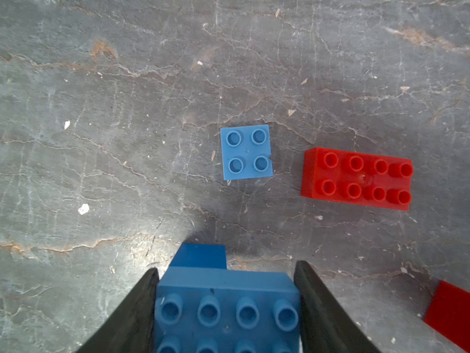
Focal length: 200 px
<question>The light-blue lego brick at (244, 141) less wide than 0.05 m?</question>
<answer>yes</answer>
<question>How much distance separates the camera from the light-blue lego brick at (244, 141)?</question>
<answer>12.7 cm</answer>
